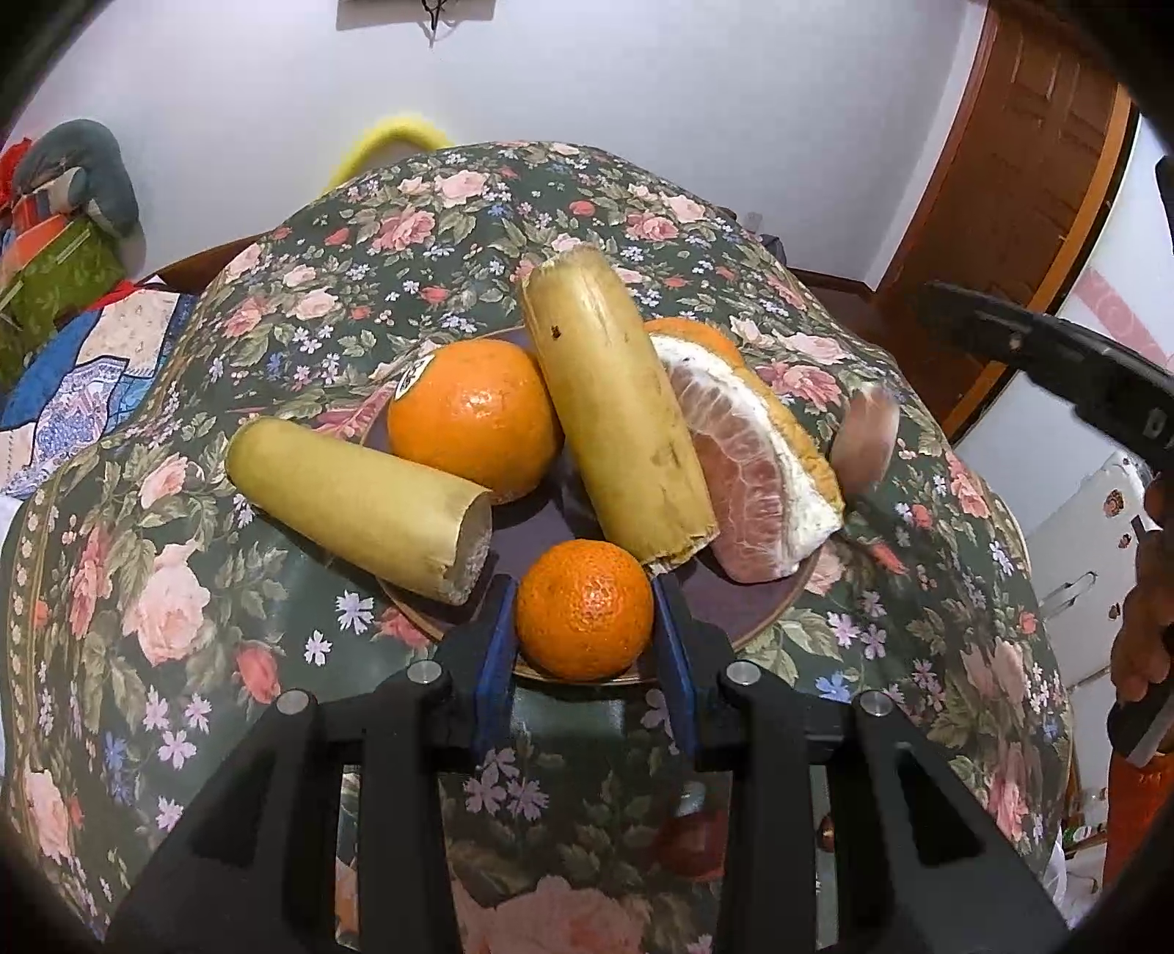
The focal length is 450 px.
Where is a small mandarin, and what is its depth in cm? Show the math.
Position in the image: (585, 610)
Edges: (515, 611), (654, 611)
Size in pixels = 654 - 515 = 139 px
Real size ~ 3.3 cm
Distance = focal length * real size / size in pixels = 450 * 3.3 / 139 = 10.7 cm
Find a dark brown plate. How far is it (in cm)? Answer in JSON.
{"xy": [742, 613], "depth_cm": 13.5}
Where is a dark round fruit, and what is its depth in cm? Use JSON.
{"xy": [694, 837], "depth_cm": 10.4}
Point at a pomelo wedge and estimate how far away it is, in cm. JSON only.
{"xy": [749, 470], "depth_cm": 13.8}
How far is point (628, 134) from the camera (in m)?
1.100
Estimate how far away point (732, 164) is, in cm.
124.9
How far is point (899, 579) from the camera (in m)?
0.168
